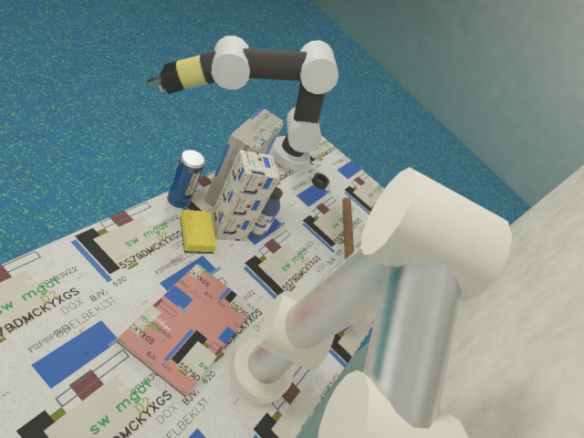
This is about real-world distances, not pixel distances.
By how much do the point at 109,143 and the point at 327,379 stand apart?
1725mm

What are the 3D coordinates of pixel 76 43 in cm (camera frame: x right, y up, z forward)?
(-130.5, 106.2, 245.7)

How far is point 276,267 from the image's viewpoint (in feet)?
3.034

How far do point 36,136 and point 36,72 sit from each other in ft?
1.680

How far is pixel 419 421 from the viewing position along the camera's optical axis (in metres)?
0.315

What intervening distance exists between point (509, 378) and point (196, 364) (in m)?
0.477

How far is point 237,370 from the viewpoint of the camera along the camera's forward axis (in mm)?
691

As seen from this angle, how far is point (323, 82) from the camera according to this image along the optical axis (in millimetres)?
1003

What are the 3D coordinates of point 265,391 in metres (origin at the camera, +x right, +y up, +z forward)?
(-0.044, -0.292, 0.687)

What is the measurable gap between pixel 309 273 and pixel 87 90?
6.249 feet

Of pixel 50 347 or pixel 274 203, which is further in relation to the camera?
pixel 274 203

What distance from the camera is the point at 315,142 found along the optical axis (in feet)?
3.724

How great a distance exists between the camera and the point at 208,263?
853 mm

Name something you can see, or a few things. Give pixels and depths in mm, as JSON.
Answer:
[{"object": "can", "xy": [185, 179], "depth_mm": 852}, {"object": "sponge", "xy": [197, 232], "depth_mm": 857}, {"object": "book", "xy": [186, 328], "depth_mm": 725}]

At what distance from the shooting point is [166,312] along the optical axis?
729 millimetres

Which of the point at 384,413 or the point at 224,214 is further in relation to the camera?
the point at 224,214

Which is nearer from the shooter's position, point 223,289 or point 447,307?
point 447,307

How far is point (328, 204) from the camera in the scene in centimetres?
116.0
